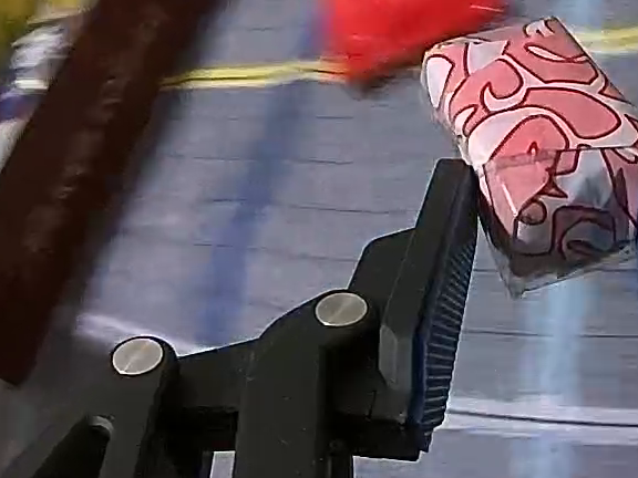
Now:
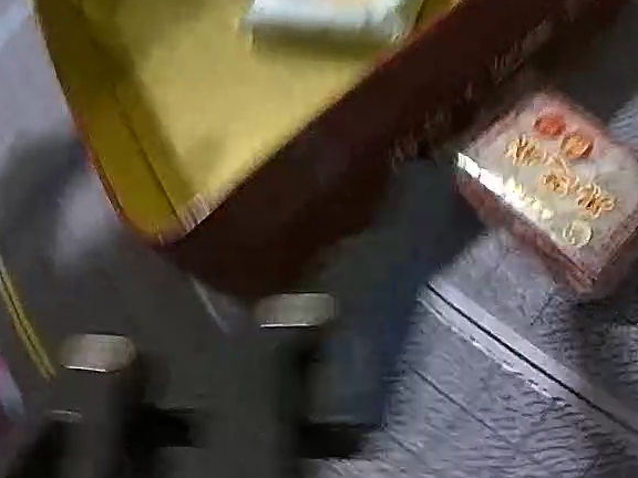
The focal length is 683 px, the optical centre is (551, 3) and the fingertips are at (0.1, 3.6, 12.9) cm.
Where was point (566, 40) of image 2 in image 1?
[121, 135]
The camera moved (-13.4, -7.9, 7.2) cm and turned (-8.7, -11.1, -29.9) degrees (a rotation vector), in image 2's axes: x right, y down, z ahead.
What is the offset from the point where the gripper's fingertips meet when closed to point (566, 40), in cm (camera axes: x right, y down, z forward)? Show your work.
Match in image 1: (121, 135)
Lens distortion: too large to triangulate
Depth ≈ 19.7 cm
Right of the camera = (x − centre x) × depth ÷ focal length = (566 − 551) × 19.7 ÷ 683 = 0.4 cm
Down from the camera = (y − centre y) × depth ÷ focal length = (40 − 3) × 19.7 ÷ 683 = 1.1 cm
Offset = (right, down, depth) − fingertips = (0.4, 1.1, 19.7) − (0.1, 3.6, 12.9) = (0.3, -2.5, 6.8) cm
Between the fingers? no
